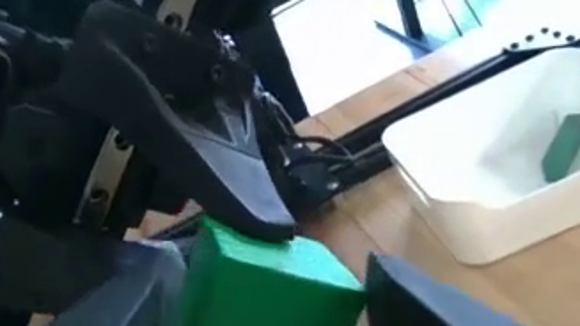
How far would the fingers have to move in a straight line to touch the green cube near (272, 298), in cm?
0.5 cm

